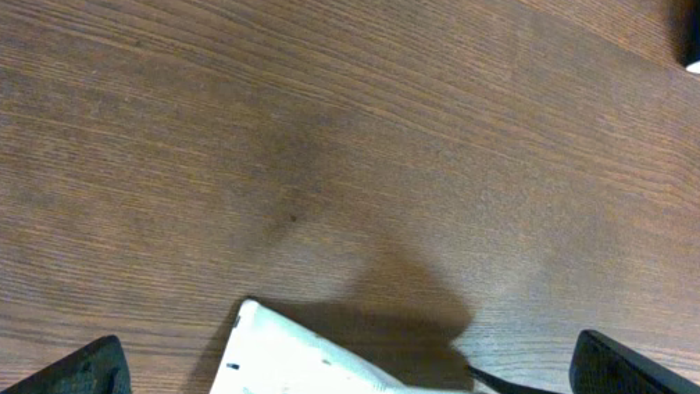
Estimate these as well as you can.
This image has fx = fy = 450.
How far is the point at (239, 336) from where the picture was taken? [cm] 27 centimetres
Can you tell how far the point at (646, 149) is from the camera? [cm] 37 centimetres
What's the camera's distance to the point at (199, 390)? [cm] 27 centimetres
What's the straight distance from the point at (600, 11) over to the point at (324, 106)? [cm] 23 centimetres
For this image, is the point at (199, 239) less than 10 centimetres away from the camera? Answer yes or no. No
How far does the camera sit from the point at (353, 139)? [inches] 11 inches
